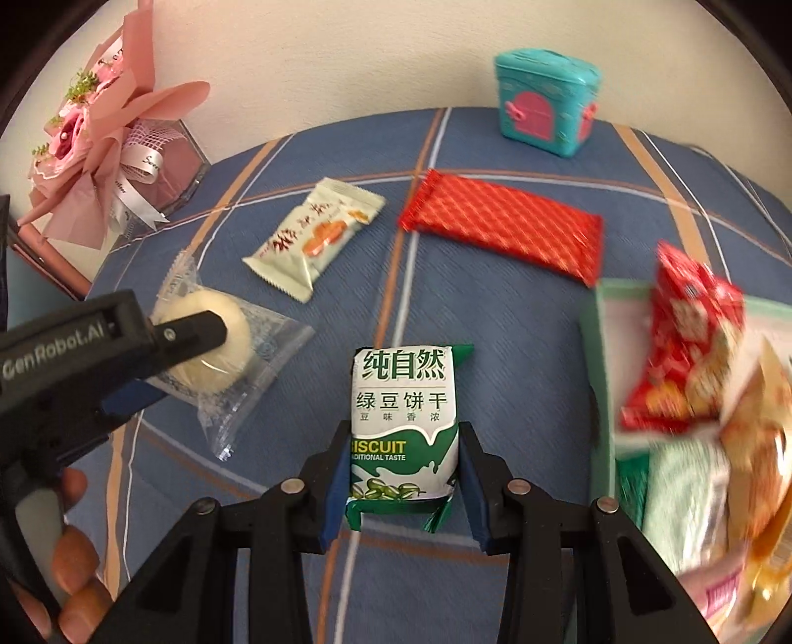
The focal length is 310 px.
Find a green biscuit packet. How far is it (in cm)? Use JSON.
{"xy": [405, 430], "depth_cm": 10.5}
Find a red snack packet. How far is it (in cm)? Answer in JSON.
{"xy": [526, 227], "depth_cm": 15.3}
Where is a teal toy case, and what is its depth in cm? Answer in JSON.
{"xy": [562, 126], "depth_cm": 16.6}
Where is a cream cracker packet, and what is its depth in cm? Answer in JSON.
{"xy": [320, 227], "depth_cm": 17.7}
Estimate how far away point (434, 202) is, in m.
0.170
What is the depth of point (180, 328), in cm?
10.1
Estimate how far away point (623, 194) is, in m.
0.159
